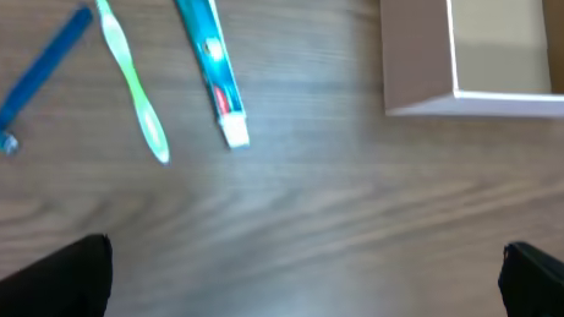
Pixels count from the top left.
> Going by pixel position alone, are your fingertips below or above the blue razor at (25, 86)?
Below
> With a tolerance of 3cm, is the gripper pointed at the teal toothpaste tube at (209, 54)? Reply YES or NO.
NO
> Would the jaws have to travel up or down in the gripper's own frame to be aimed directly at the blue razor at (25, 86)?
Down
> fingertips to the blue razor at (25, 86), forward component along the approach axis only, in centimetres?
Around 18.5cm
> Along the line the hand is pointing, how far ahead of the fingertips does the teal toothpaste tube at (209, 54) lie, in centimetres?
Around 21.8cm
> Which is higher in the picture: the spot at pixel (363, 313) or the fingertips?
The fingertips
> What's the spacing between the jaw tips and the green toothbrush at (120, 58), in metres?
Around 0.250m
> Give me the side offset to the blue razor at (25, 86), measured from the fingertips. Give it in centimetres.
Left 19.8cm
